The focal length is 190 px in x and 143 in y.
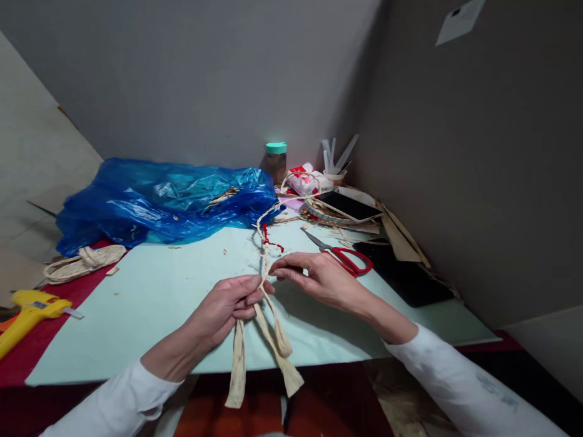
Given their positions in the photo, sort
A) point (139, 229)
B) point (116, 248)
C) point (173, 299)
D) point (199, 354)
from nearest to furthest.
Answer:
point (199, 354) → point (173, 299) → point (116, 248) → point (139, 229)

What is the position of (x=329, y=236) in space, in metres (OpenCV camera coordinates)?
(0.080, 0.051, 0.445)

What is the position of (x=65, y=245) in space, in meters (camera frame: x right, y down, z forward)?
(-0.466, 0.075, 0.346)

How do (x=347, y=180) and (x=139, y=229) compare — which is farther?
(x=347, y=180)

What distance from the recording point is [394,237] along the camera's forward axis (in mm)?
417

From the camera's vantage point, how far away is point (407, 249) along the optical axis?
391 mm

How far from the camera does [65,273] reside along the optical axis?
31.4cm

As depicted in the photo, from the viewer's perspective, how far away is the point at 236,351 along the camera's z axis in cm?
23.7

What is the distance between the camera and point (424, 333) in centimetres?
21.7

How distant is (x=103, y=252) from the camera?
14.10 inches

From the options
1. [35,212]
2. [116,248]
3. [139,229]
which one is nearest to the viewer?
[116,248]

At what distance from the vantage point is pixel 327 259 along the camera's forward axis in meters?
0.250

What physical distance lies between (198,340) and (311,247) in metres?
0.271

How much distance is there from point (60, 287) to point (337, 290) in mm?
471

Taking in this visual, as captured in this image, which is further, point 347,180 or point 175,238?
point 347,180

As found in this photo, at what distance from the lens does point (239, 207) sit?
0.464m

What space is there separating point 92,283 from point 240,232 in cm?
29.7

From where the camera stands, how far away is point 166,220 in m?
0.401

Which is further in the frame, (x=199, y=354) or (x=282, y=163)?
(x=282, y=163)

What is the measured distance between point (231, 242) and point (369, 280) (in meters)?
0.281

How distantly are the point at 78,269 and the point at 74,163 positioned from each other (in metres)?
1.490

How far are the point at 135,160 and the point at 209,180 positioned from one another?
0.896 feet

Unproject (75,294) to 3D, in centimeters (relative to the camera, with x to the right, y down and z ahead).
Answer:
(-36.8, 17.2, 28.8)
